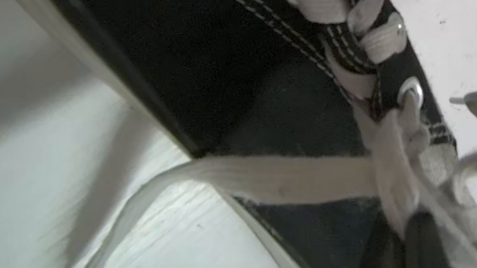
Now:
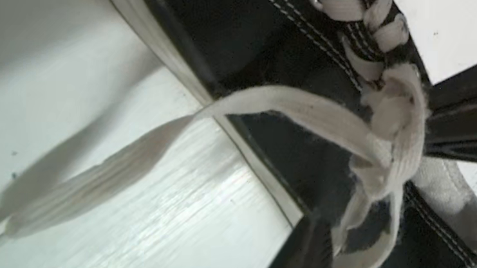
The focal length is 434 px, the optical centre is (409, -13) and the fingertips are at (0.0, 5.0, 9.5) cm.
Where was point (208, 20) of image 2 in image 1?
[145, 22]
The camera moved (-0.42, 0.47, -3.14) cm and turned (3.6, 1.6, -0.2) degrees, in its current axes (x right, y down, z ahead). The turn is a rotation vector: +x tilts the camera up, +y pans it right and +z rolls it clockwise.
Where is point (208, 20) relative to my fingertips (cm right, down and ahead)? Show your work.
In image 1: (145, 22)
Lens distortion: small
Without the rotation = (145, 22) rotated by (-3.6, -1.6, 0.2) degrees = (126, 50)
Shift in x = 126 − 208 = -82 px
Pixels from centre = 126 − 409 = -283 px
Depth = (focal length × move right − pixels from centre × move ahead) / shift = (434 × (-0.42) − (-283) × (-3.14)) / (-82) = (-182.28 − 888.62) / (-82) = -1070.9 / (-82) = 13.1 cm
Right of the camera = (x − centre x) × depth / focal length = (208 − 409) × 13.1 / 434 = -6.1 cm
Down from the camera = (y − centre y) × depth / focal length = (20 − (-13)) × 13.1 / 434 = 1.0 cm
Offset = (right, down, depth) − fingertips = (-6.1, 1.0, 13.1) − (0.0, 5.0, 9.5) = (-6.1, -4.0, 3.6) cm
Would the fingertips close on that exact spot? no
